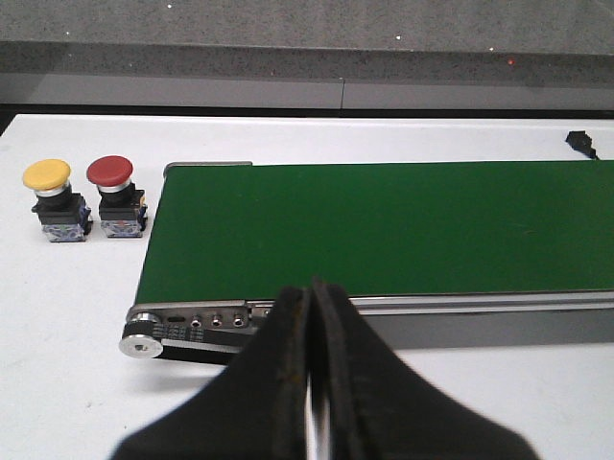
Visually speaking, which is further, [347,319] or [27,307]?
[27,307]

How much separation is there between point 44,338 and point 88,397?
2.68 inches

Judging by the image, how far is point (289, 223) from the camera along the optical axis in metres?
0.381

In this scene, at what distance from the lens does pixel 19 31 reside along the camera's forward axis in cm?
55.3

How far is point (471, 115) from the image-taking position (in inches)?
24.68

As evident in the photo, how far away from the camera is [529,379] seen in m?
0.364

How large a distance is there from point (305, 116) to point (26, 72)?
1.116 feet

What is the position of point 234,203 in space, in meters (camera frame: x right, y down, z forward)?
(-0.062, -0.004, 0.396)

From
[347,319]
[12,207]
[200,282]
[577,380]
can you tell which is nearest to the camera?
[347,319]

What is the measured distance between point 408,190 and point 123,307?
26.5cm

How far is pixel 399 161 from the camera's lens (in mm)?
556

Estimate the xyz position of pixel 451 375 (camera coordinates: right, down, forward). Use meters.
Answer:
(0.111, 0.128, 0.365)

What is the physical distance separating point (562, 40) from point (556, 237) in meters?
0.327

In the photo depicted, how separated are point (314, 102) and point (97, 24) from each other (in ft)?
0.913

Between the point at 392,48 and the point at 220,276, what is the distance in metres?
0.360

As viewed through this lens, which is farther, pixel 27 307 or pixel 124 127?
pixel 124 127

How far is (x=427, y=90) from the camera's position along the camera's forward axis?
59.9 centimetres

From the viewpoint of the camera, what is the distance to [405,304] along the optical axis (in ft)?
1.102

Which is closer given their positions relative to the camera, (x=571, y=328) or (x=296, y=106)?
(x=571, y=328)

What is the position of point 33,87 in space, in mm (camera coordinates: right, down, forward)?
(-338, -149, 584)

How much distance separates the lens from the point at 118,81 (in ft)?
1.905

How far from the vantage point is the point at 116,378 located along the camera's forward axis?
355mm

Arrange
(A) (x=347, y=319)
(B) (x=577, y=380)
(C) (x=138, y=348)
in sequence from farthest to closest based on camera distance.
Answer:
1. (B) (x=577, y=380)
2. (C) (x=138, y=348)
3. (A) (x=347, y=319)
